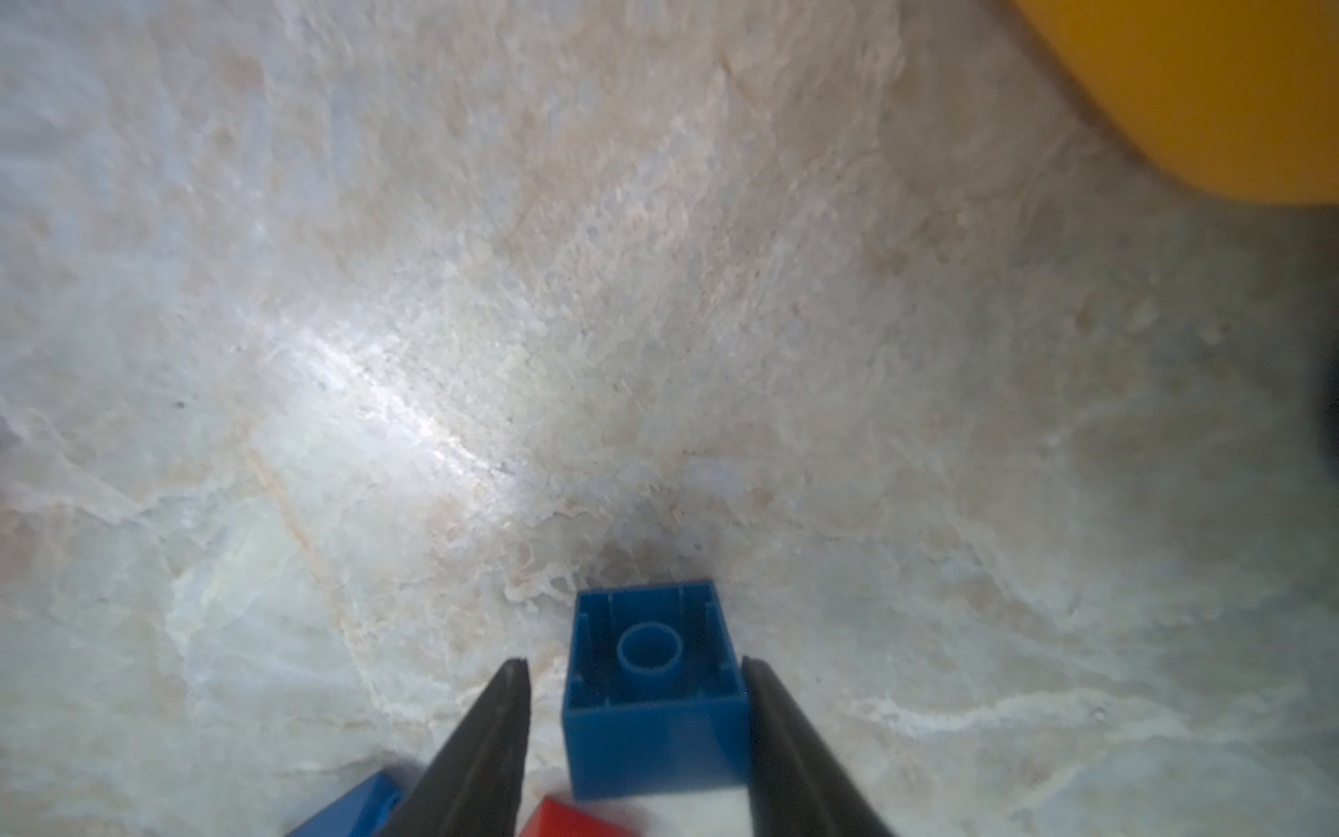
Does the blue brick at <653, 699> fit in 0.052 meters of space side to side?
Yes
distance camera the blue brick at <653, 699>
Approximately 0.086 meters
